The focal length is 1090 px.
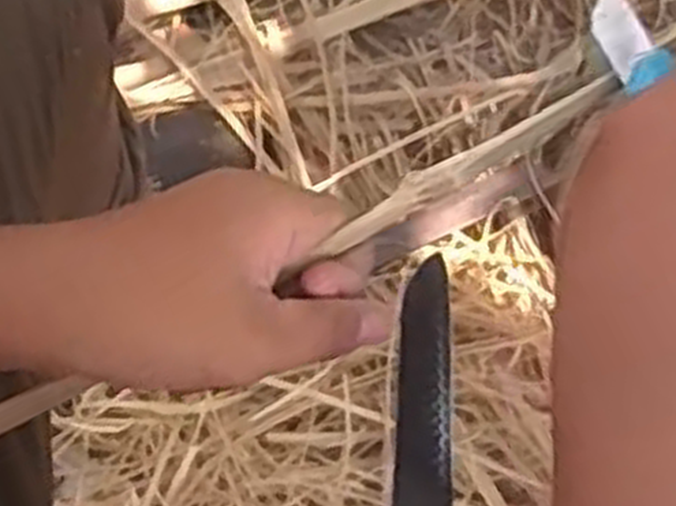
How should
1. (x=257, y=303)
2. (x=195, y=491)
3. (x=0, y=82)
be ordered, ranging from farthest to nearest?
(x=195, y=491)
(x=0, y=82)
(x=257, y=303)

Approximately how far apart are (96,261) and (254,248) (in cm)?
5.1

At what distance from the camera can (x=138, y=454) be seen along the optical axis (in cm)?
79.8

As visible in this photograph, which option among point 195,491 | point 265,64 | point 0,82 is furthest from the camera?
point 265,64

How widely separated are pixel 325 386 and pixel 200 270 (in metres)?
0.465

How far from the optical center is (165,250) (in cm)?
34.7

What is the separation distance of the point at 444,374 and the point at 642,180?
1.482 feet

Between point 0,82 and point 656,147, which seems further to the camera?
point 0,82

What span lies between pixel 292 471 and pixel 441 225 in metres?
0.224

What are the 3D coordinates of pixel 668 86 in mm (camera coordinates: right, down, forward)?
(106, -53, 366)

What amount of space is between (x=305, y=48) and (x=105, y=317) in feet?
2.104

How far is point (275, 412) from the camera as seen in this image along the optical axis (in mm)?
799

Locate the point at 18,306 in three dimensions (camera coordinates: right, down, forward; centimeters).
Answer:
(-10.2, 1.7, 34.0)

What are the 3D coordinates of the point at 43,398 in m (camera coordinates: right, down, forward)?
(-0.103, 0.051, 0.370)

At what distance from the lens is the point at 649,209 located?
1.175 ft

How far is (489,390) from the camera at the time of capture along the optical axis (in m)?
0.815

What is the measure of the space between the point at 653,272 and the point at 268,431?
49.3 cm

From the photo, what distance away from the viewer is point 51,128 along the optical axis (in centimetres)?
44.0

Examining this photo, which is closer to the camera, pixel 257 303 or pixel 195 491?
pixel 257 303

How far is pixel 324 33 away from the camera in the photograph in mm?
962

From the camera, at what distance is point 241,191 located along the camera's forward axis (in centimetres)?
36.0

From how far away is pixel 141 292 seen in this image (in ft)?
1.126
